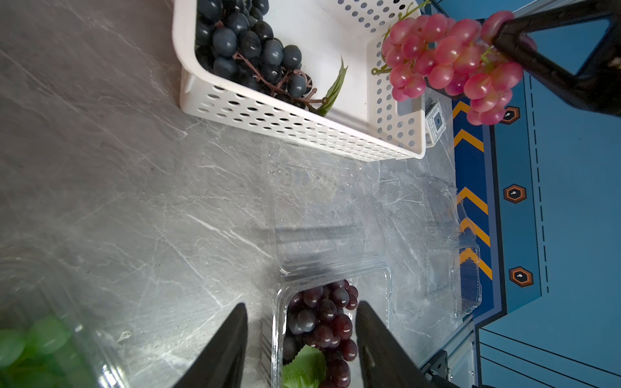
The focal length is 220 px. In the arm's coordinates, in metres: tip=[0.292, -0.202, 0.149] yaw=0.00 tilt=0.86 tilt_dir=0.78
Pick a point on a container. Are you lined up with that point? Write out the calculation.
Container: pixel (65, 356)
Going straight down, the gripper lands at: (211, 262)
Error right in the image ≈ -0.088 m
Error up in the image ≈ -0.042 m
Image right, in the arm's axes = (cos(yaw), sin(yaw)) = (cos(0.00), sin(0.00)) = (1.000, 0.000)
Image up, in the arm's axes = (-sin(yaw), cos(yaw)) = (0.000, 1.000)
Move = error right × image right + error up × image up = -0.088 × (1.000, 0.000) + (-0.042) × (0.000, 1.000) = (-0.088, -0.042) m
Goal = tip + move = (0.292, -0.202) + (-0.088, -0.042) = (0.204, -0.244) m
Length of the move = √((-0.088)² + (-0.042)²) = 0.098 m
Lined up (within 0.02 m)? 0.098 ≥ 0.02, so no
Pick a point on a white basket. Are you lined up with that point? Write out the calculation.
White basket: pixel (367, 123)
Going straight down, the gripper lands at: (211, 262)
Error right in the image ≈ 0.234 m
Error up in the image ≈ 0.177 m
Image right, in the arm's axes = (cos(yaw), sin(yaw)) = (cos(0.00), sin(0.00)) = (1.000, 0.000)
Image up, in the arm's axes = (-sin(yaw), cos(yaw)) = (0.000, 1.000)
Move = error right × image right + error up × image up = 0.234 × (1.000, 0.000) + 0.177 × (0.000, 1.000) = (0.234, 0.177) m
Goal = tip + move = (0.292, -0.202) + (0.234, 0.177) = (0.526, -0.025) m
Length of the move = √(0.234² + 0.177²) = 0.293 m
Lined up (within 0.02 m)? 0.293 ≥ 0.02, so no
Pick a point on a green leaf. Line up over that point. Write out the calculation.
Green leaf: pixel (305, 372)
Going straight down, the gripper lands at: (211, 262)
Error right in the image ≈ 0.066 m
Error up in the image ≈ -0.090 m
Image right, in the arm's axes = (cos(yaw), sin(yaw)) = (cos(0.00), sin(0.00)) = (1.000, 0.000)
Image up, in the arm's axes = (-sin(yaw), cos(yaw)) = (0.000, 1.000)
Move = error right × image right + error up × image up = 0.066 × (1.000, 0.000) + (-0.090) × (0.000, 1.000) = (0.066, -0.090) m
Goal = tip + move = (0.292, -0.202) + (0.066, -0.090) = (0.358, -0.292) m
Length of the move = √(0.066² + (-0.090)²) = 0.112 m
Lined up to begin with (within 0.02 m)? 0.112 ≥ 0.02, so no
